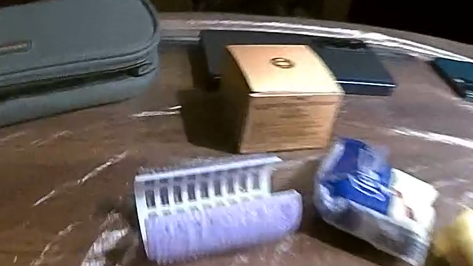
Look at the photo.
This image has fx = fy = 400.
If someone looked at this image through the back of the sheet, on which side of the purple hair roller would they see the blue-and-white tissue pack, right or left?

Left

If a vertical line is drawn on the image halfway between the purple hair roller and the blue-and-white tissue pack, is the blue-and-white tissue pack to its left or right?

Right

If the robot shifts sideways to the camera's left, does it go away from or toward the grey zip case at (x=15, y=64)?

Toward

